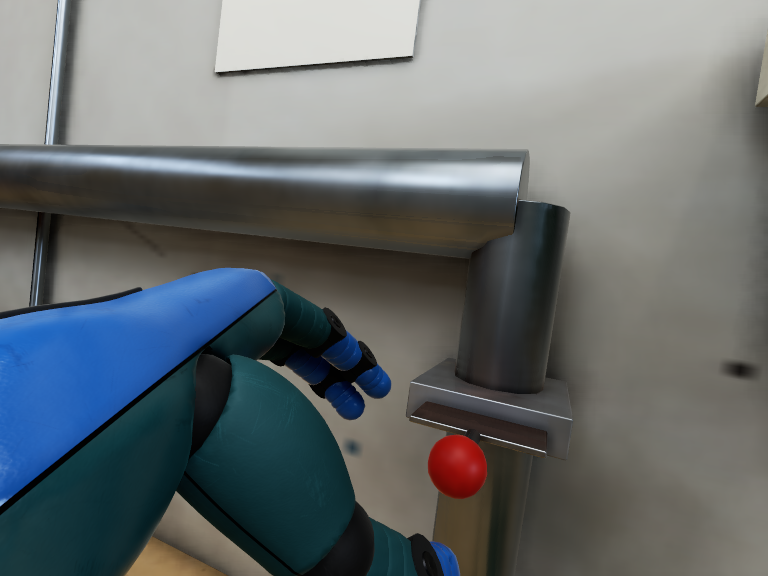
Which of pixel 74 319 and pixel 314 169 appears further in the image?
pixel 314 169

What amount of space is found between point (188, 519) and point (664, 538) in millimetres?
602

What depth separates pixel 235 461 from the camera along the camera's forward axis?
0.248 feet

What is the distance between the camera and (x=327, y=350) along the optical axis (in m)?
0.174

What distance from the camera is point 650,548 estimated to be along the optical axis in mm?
383

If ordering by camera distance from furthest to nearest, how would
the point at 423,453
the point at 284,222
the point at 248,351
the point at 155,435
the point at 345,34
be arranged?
the point at 345,34
the point at 423,453
the point at 284,222
the point at 248,351
the point at 155,435

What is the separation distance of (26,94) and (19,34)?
0.122m

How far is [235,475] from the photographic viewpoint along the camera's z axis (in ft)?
0.249

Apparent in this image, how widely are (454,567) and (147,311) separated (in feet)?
0.387

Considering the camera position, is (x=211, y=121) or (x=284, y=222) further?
(x=211, y=121)

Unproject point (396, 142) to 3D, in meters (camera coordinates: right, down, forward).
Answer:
(0.015, -0.172, 0.484)

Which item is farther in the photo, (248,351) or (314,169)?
(314,169)

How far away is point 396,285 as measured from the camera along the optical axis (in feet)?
1.582

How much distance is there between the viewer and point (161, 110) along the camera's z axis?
24.88 inches

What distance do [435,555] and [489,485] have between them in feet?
0.789

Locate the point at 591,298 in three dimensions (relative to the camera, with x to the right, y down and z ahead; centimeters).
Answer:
(20.5, 1.0, 40.4)

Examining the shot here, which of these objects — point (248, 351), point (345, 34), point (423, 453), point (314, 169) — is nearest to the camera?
point (248, 351)

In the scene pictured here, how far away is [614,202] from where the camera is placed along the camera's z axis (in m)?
0.397

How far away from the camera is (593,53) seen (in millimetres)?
406

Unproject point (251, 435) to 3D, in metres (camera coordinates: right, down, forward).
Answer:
(-0.025, 0.028, 0.077)

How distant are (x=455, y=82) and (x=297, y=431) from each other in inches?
18.35

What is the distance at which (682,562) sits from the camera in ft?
1.226

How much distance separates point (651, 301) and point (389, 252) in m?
0.271
